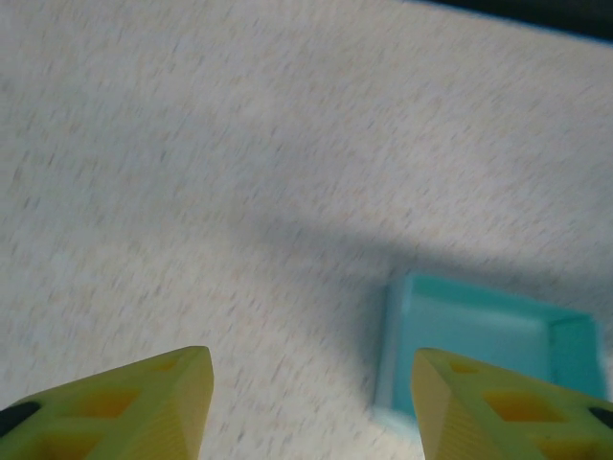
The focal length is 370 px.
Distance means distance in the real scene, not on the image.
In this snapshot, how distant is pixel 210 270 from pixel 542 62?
440 mm

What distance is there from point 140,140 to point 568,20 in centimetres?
52.4

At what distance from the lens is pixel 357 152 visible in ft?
1.108

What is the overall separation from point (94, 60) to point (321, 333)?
0.300 m

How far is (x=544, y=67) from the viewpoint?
42.7cm

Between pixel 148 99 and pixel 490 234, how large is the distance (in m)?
0.323

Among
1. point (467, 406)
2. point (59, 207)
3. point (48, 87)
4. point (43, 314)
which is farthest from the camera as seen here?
point (48, 87)

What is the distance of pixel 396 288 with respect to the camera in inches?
11.61

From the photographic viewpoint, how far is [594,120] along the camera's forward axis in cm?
41.2

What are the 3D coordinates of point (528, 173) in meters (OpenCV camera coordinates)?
(0.220, -0.055, 0.367)

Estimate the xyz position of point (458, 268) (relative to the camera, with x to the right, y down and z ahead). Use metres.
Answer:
(0.129, 0.033, 0.316)

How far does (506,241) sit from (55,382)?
36.5 centimetres

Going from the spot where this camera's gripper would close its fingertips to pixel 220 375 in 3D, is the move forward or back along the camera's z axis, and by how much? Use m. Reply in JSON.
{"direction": "forward", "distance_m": 0.161}

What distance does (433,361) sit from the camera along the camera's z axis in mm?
80

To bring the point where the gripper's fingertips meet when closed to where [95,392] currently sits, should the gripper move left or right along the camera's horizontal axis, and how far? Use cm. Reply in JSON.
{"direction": "left", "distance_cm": 4.1}

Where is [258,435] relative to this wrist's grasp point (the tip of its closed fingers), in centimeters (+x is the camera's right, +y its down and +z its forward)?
(-3.3, 10.2, 15.3)

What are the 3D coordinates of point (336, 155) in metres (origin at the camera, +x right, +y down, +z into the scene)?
(0.027, -0.066, 0.332)

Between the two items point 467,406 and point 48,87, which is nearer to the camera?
point 467,406

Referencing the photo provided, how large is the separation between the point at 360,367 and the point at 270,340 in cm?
6.9

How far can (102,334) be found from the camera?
0.816 ft

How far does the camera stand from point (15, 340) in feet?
0.782

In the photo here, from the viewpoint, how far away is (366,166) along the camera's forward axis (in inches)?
13.17

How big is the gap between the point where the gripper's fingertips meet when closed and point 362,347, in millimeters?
197

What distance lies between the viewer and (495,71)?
1.344ft

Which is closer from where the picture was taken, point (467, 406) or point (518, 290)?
point (467, 406)

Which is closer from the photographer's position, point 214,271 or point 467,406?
point 467,406

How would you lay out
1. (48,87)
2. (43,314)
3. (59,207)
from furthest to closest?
(48,87)
(59,207)
(43,314)
